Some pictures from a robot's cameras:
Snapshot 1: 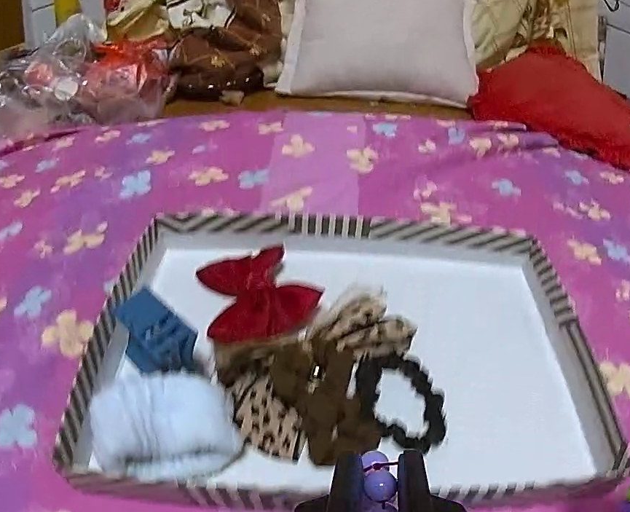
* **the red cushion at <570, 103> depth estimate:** 0.695 m
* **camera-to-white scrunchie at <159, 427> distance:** 0.216 m
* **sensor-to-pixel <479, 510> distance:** 0.209 m
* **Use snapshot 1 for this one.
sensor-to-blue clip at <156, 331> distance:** 0.251 m
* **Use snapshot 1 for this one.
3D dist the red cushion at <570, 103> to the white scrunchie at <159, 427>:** 0.816 m
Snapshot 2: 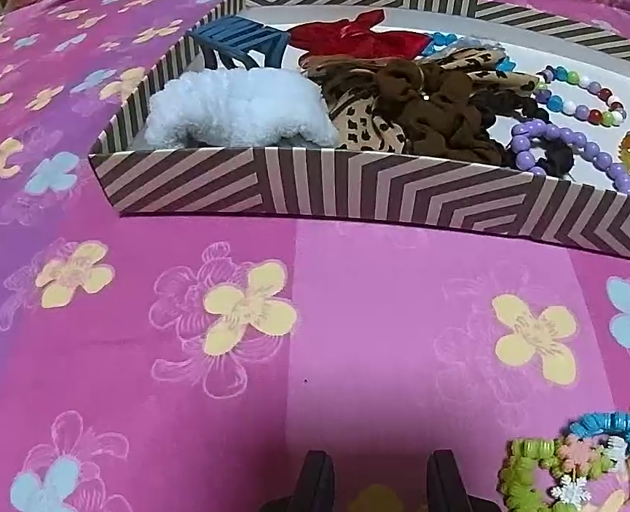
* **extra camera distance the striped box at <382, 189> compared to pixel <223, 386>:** 0.023 m
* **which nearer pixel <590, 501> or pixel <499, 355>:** pixel <590, 501>
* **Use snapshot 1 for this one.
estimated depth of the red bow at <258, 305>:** 0.304 m
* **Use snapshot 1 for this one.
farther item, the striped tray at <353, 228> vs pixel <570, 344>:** the striped tray at <353, 228>
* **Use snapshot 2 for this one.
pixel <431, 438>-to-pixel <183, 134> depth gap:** 0.046 m
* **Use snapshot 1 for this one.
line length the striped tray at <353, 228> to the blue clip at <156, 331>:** 0.185 m
